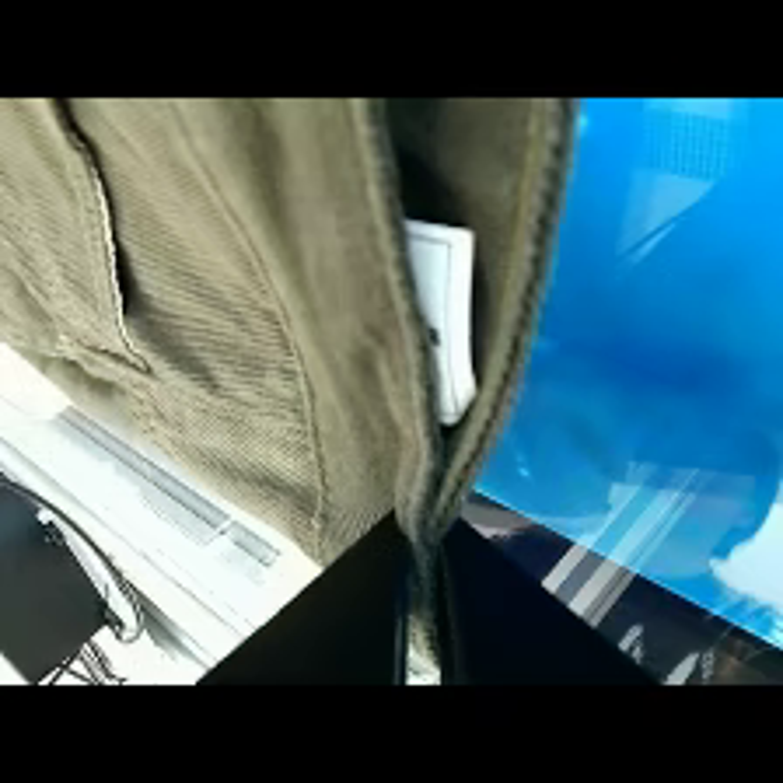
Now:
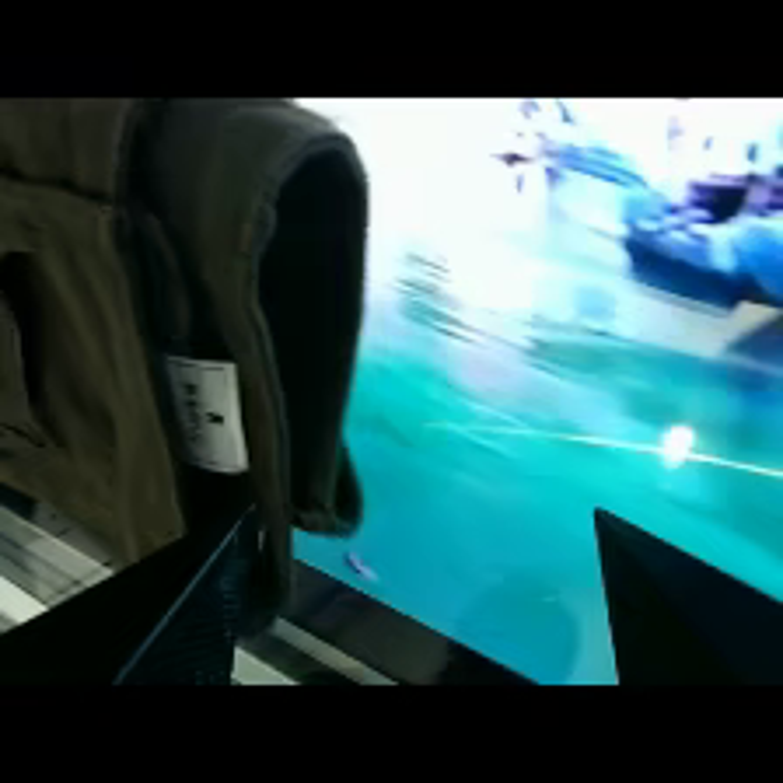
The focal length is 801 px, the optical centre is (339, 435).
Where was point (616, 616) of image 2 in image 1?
on the gripper
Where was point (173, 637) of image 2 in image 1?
on the gripper
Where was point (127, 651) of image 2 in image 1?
on the gripper
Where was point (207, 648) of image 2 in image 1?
on the gripper
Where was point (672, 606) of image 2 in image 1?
on the gripper
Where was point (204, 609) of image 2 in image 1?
on the gripper
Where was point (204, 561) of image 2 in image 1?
on the gripper
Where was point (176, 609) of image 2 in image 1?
on the gripper
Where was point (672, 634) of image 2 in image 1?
on the gripper
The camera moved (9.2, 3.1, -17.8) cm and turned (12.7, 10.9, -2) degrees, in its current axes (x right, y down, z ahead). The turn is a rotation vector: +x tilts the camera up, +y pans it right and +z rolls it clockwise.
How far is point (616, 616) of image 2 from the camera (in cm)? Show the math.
In image 1: it moves with the camera, so can't triangulate
Depth by eye ≈ 15.2 cm
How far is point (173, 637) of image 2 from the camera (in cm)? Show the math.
In image 1: it moves with the camera, so can't triangulate
Depth by eye ≈ 12.6 cm
